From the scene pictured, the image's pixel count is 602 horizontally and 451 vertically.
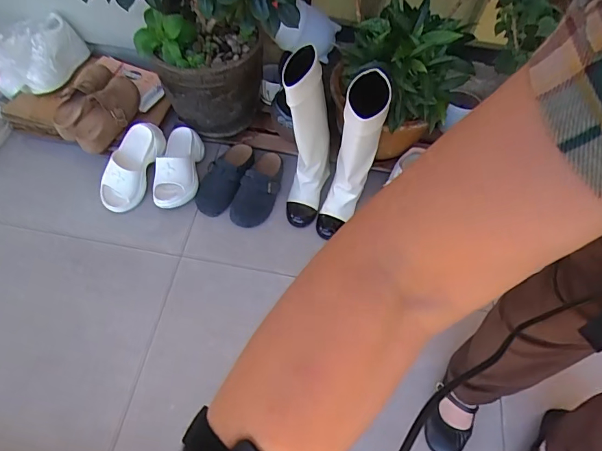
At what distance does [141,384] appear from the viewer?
3.151 ft

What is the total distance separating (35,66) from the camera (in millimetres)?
1206

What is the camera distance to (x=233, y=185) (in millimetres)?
1159

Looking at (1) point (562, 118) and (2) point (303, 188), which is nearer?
(1) point (562, 118)

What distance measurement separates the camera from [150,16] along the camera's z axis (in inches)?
41.04

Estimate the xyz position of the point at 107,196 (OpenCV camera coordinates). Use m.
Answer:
(-0.501, -0.076, 1.129)

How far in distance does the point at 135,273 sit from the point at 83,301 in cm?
12.8

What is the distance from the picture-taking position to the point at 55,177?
3.945ft

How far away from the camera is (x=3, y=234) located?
3.392 feet

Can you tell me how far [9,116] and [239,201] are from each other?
27.48 inches

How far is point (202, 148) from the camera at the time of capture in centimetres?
126.5

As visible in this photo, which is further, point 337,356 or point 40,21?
point 40,21

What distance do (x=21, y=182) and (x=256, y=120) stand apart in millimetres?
666

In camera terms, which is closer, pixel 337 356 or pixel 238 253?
pixel 337 356

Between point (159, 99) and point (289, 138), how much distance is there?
1.279 ft

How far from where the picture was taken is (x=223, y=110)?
113.4 centimetres

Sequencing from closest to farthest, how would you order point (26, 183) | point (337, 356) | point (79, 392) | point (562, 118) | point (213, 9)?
point (562, 118) < point (337, 356) < point (213, 9) < point (79, 392) < point (26, 183)

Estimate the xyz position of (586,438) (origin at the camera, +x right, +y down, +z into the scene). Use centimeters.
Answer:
(52.2, 38.9, 79.5)

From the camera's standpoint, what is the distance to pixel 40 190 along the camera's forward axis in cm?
119.0

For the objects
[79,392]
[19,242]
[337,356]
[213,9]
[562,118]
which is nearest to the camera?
[562,118]

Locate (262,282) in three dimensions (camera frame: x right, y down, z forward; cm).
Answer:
(-9.6, 14.3, 110.0)

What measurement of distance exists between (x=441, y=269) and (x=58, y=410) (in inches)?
38.11

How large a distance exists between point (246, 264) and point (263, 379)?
3.087 ft
